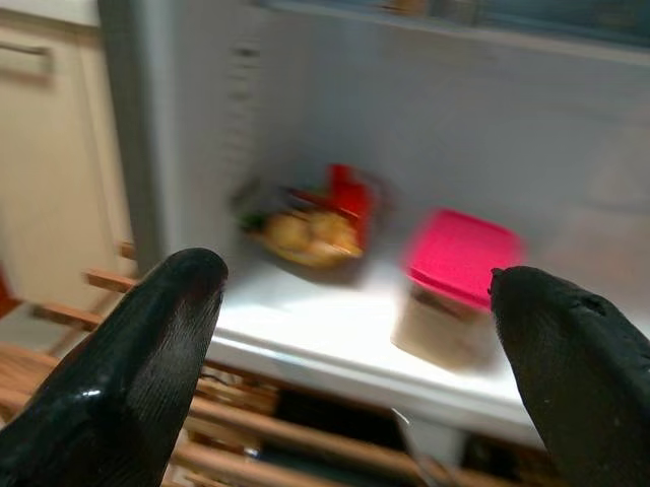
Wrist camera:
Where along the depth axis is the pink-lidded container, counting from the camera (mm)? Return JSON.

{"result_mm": 254}

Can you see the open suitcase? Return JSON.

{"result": false}

